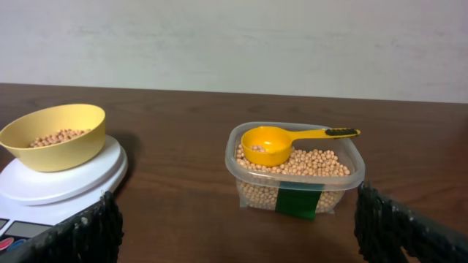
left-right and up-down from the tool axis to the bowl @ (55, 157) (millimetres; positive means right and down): [-207, +72]
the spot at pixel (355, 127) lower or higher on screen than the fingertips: higher
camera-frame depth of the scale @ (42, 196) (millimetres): 265
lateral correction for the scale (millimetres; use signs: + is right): -214
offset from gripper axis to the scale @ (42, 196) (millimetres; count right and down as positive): [-214, +107]
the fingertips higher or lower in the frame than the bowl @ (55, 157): lower
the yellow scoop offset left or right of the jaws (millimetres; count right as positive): +56
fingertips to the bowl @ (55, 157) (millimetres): 274
